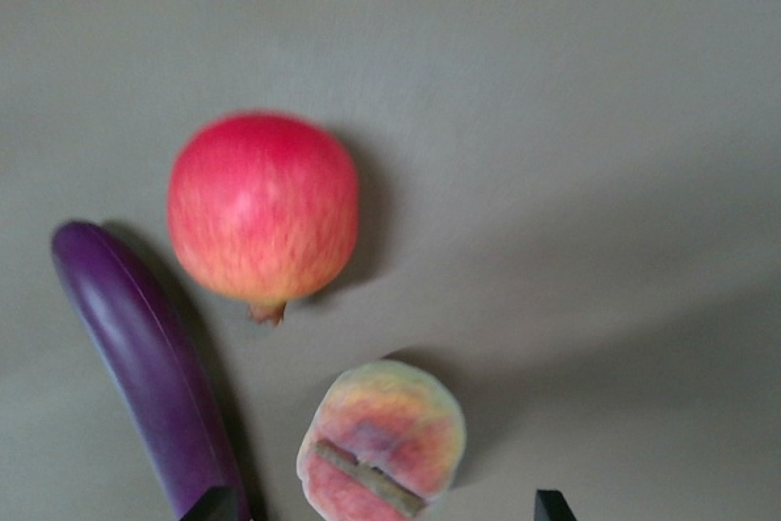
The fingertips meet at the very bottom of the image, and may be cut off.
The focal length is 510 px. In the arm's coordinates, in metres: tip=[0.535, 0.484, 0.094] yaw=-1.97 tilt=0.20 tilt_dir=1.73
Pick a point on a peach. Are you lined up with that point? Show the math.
Peach: pixel (381, 453)
Going straight down, the gripper lands at: (410, 449)
Error right in the image: about -0.012 m
Error up in the image: about -0.005 m
Image right, in the arm's axes = (cos(yaw), sin(yaw)) = (cos(-1.97), sin(-1.97)) = (-0.389, -0.921)
Image up, in the arm's axes = (-sin(yaw), cos(yaw)) = (0.921, -0.389)
Move = error right * image right + error up * image up = -0.012 * (-0.389, -0.921) + (-0.005) * (0.921, -0.389) = (0.000, 0.013) m
Target = tip + move = (0.535, 0.484) + (0.000, 0.013) = (0.535, 0.497) m
Length of the move = sqrt(0.000^2 + 0.013^2) = 0.013 m
Lined up (within 0.02 m)? 0.013 < 0.02, so yes
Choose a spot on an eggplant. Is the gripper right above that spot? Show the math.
Eggplant: pixel (152, 369)
Going straight down, the gripper lands at: (410, 449)
Error right in the image: about -0.126 m
Error up in the image: about 0.019 m
Image right, in the arm's axes = (cos(yaw), sin(yaw)) = (cos(-1.97), sin(-1.97)) = (-0.389, -0.921)
Image up, in the arm's axes = (-sin(yaw), cos(yaw)) = (0.921, -0.389)
Move = error right * image right + error up * image up = -0.126 * (-0.389, -0.921) + 0.019 * (0.921, -0.389) = (0.067, 0.109) m
Target = tip + move = (0.535, 0.484) + (0.067, 0.109) = (0.602, 0.593) m
Length of the move = sqrt(0.067^2 + 0.109^2) = 0.128 m
Lined up (within 0.02 m)? 0.128 >= 0.02, so no
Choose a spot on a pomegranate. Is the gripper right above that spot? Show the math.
Pomegranate: pixel (263, 211)
Going straight down, the gripper lands at: (410, 449)
Error right in the image: about -0.049 m
Error up in the image: about 0.091 m
Image right, in the arm's axes = (cos(yaw), sin(yaw)) = (cos(-1.97), sin(-1.97)) = (-0.389, -0.921)
Image up, in the arm's axes = (-sin(yaw), cos(yaw)) = (0.921, -0.389)
Move = error right * image right + error up * image up = -0.049 * (-0.389, -0.921) + 0.091 * (0.921, -0.389) = (0.103, 0.010) m
Target = tip + move = (0.535, 0.484) + (0.103, 0.010) = (0.638, 0.494) m
Length of the move = sqrt(0.103^2 + 0.010^2) = 0.103 m
Lined up (within 0.02 m)? 0.103 >= 0.02, so no
